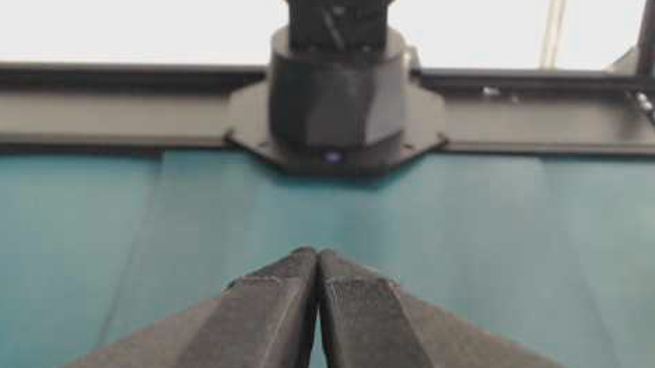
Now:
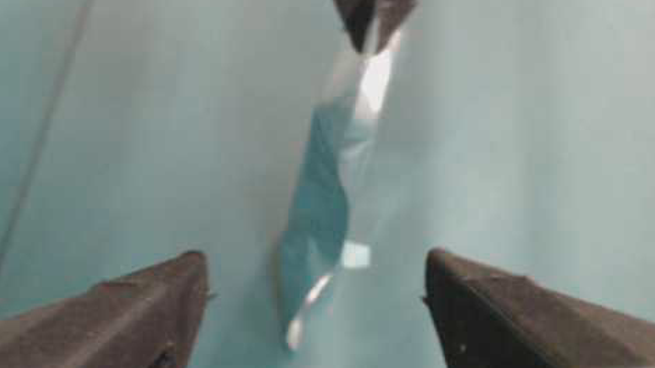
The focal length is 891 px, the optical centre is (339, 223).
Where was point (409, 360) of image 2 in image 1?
out of view
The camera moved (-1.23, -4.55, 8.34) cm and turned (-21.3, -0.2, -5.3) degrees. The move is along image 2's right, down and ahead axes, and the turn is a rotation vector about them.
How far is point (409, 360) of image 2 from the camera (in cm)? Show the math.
Match in image 1: out of view, so can't triangulate
Depth by eye ≈ 34.9 cm
